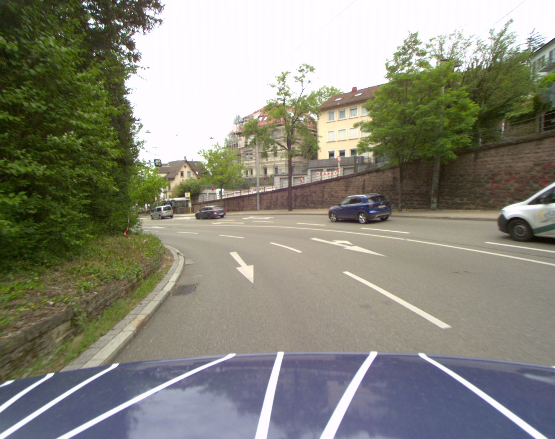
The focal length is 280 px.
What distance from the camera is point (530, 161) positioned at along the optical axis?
13372mm

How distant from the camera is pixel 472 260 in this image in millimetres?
6489

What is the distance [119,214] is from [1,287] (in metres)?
6.42

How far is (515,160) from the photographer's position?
14031 millimetres

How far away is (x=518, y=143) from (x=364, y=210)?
8.48m

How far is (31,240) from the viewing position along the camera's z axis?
14.3 ft

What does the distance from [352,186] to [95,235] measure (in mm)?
22005

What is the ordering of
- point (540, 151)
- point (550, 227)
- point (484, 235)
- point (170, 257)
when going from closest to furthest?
1. point (550, 227)
2. point (484, 235)
3. point (170, 257)
4. point (540, 151)

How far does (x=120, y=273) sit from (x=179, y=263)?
14.0 ft

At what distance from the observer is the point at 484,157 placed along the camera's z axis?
15.5m

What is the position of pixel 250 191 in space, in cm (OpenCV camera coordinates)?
(-436, -445, 4434)

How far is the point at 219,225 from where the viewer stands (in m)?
23.7

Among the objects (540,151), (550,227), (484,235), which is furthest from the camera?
(540,151)

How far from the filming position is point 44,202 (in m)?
4.63

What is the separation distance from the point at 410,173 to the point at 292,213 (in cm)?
1073

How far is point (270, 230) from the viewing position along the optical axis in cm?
1692

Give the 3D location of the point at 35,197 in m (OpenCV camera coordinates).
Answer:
(-4.14, -0.38, 4.77)

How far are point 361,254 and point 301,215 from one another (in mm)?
16384

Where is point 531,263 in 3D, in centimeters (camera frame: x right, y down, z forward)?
(547, 93, 587)

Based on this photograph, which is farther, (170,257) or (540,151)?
(540,151)

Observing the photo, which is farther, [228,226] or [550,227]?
[228,226]

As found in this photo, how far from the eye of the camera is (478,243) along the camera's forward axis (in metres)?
8.19

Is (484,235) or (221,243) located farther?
(221,243)
